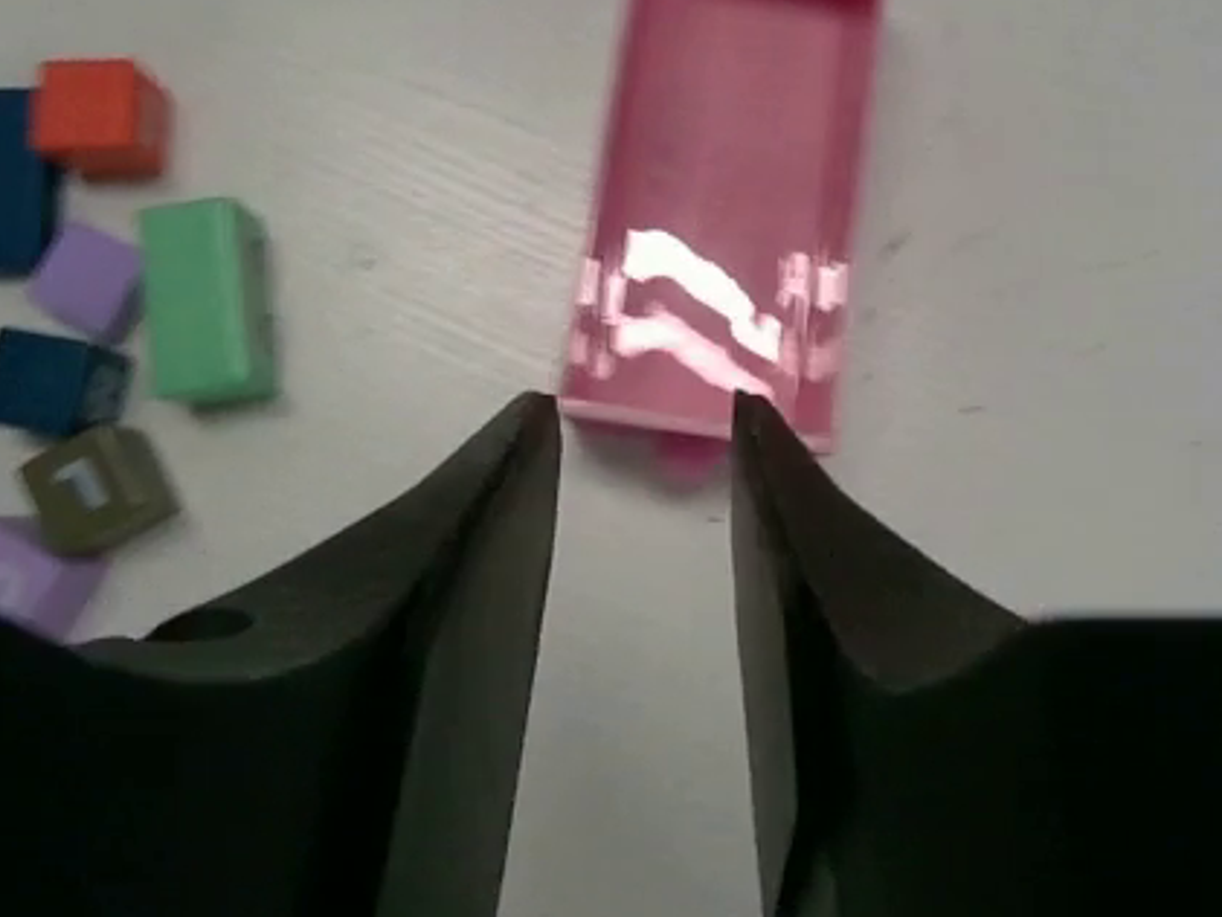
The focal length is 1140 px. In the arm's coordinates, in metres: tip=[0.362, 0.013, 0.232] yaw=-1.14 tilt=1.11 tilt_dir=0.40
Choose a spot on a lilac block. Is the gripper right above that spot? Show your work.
Lilac block: at (4, 576)
Going straight down, the gripper lands at: (634, 500)
Gap right in the picture: about -0.180 m
Gap up in the picture: about -0.025 m
Picture right, in the arm's axes = (cos(yaw), sin(yaw)) = (cos(-1.14), sin(-1.14)) = (0.418, -0.909)
Picture up, in the arm's axes = (-sin(yaw), cos(yaw)) = (0.909, 0.418)
Move = gap right * picture right + gap up * picture up = -0.180 * (0.418, -0.909) + (-0.025) * (0.909, 0.418) = (-0.098, 0.153) m
New position = tip + move = (0.362, 0.013) + (-0.098, 0.153) = (0.264, 0.166) m
Length of the move = sqrt((-0.098)^2 + 0.153^2) = 0.182 m
Lined up (within 0.02 m)? 0.182 >= 0.02, so no
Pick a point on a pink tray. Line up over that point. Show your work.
Pink tray: at (721, 248)
Going straight down, the gripper lands at: (634, 500)
Gap right in the picture: about 0.028 m
Gap up in the picture: about 0.082 m
Picture right, in the arm's axes = (cos(yaw), sin(yaw)) = (cos(-1.14), sin(-1.14)) = (0.418, -0.909)
Picture up, in the arm's axes = (-sin(yaw), cos(yaw)) = (0.909, 0.418)
Move = gap right * picture right + gap up * picture up = 0.028 * (0.418, -0.909) + 0.082 * (0.909, 0.418) = (0.086, 0.009) m
New position = tip + move = (0.362, 0.013) + (0.086, 0.009) = (0.448, 0.022) m
Length of the move = sqrt(0.086^2 + 0.009^2) = 0.086 m
Lined up before moving (within 0.02 m)? 0.086 >= 0.02, so no
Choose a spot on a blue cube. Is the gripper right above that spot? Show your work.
Blue cube: at (47, 387)
Going straight down, the gripper lands at: (634, 500)
Gap right in the picture: about -0.174 m
Gap up in the picture: about 0.029 m
Picture right, in the arm's axes = (cos(yaw), sin(yaw)) = (cos(-1.14), sin(-1.14)) = (0.418, -0.909)
Picture up, in the arm's axes = (-sin(yaw), cos(yaw)) = (0.909, 0.418)
Move = gap right * picture right + gap up * picture up = -0.174 * (0.418, -0.909) + 0.029 * (0.909, 0.418) = (-0.046, 0.170) m
New position = tip + move = (0.362, 0.013) + (-0.046, 0.170) = (0.316, 0.183) m
Length of the move = sqrt((-0.046)^2 + 0.170^2) = 0.176 m
Lined up (within 0.02 m)? 0.176 >= 0.02, so no
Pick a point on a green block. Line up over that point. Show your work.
Green block: at (204, 248)
Going straight down, the gripper lands at: (634, 500)
Gap right in the picture: about -0.131 m
Gap up in the picture: about 0.071 m
Picture right, in the arm's axes = (cos(yaw), sin(yaw)) = (cos(-1.14), sin(-1.14)) = (0.418, -0.909)
Picture up, in the arm's axes = (-sin(yaw), cos(yaw)) = (0.909, 0.418)
Move = gap right * picture right + gap up * picture up = -0.131 * (0.418, -0.909) + 0.071 * (0.909, 0.418) = (0.010, 0.149) m
New position = tip + move = (0.362, 0.013) + (0.010, 0.149) = (0.372, 0.162) m
Length of the move = sqrt(0.010^2 + 0.149^2) = 0.149 m
Lined up before moving (within 0.02 m)? 0.149 >= 0.02, so no
